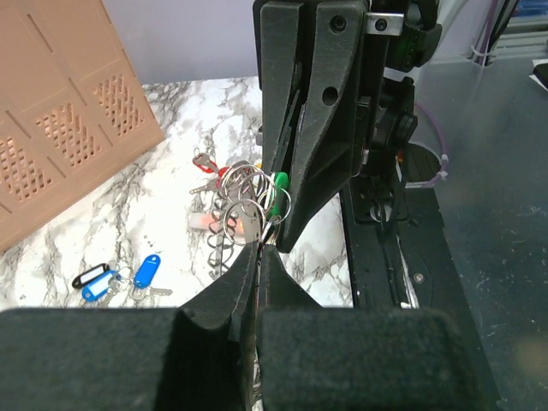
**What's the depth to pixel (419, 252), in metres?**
0.417 m

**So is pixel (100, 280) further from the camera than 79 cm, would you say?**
no

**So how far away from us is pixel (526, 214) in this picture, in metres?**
0.437 m

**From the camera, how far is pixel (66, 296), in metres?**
0.422 m

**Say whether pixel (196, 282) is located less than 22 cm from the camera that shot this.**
no

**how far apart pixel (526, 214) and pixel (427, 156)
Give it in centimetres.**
15.1 cm

